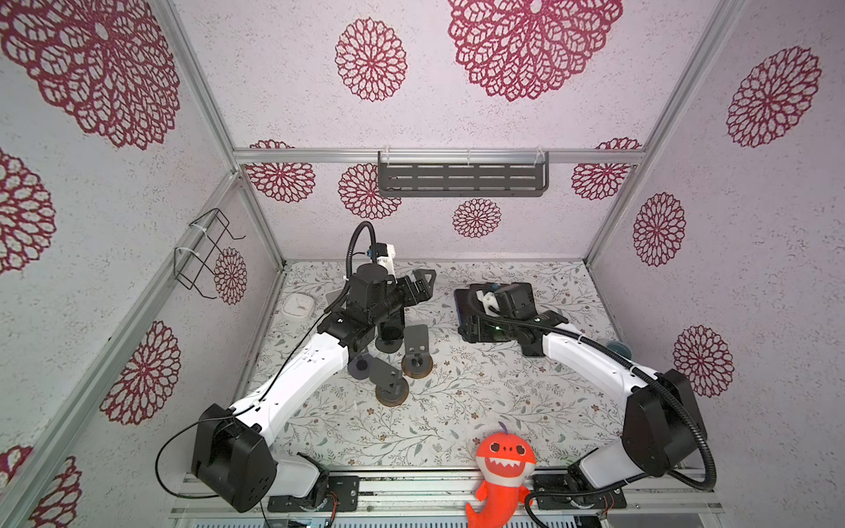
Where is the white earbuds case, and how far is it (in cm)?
(298, 304), 106.7 cm
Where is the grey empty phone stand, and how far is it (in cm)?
(359, 369), 95.6 cm
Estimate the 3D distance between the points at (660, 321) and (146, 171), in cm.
130.9
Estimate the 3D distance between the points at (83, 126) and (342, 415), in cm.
77.3
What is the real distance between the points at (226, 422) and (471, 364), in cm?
67.3
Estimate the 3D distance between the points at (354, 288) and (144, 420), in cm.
53.1
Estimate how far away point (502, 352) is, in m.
0.998
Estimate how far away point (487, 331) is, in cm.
77.5
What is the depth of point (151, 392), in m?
0.685
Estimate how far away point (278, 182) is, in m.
1.030
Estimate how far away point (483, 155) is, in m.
0.940
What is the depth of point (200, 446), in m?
0.427
